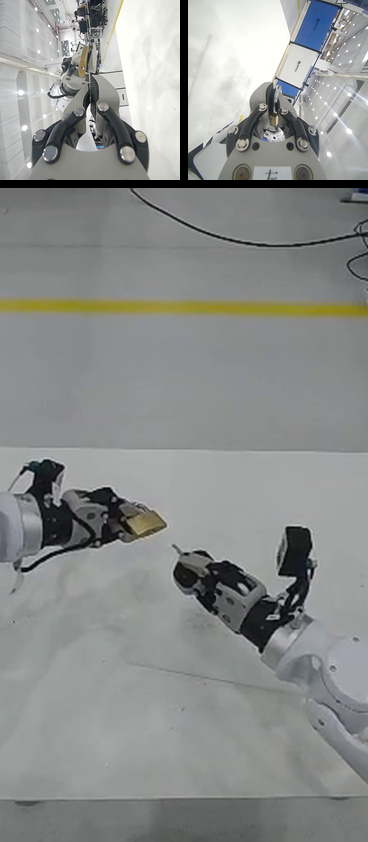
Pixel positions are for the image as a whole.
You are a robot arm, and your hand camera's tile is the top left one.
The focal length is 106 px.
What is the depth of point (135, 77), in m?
0.44
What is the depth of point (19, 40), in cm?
297.0
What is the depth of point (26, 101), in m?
3.44
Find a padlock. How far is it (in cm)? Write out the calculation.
Location: (83, 64)
Edge pixels: (81, 77), (85, 45)
Size in the image = sqrt((85 - 81)^2 + (77 - 45)^2) = 32 px
Actual size: about 5.5 cm
Distance = focal length * actual size / size in the image = 106 * 5.5 / 32 = 18.2 cm
